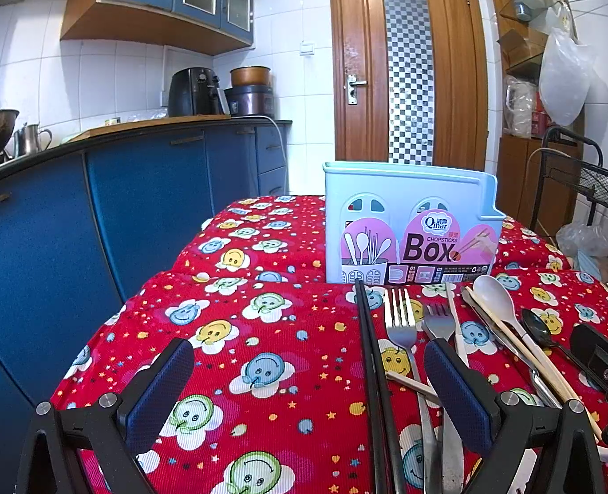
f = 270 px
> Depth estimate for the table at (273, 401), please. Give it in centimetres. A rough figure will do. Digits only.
14
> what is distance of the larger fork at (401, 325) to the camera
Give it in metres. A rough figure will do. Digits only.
0.19
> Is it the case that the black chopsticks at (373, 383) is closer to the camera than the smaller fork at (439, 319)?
yes
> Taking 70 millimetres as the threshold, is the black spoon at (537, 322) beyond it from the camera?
yes
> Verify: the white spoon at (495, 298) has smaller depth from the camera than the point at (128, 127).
yes
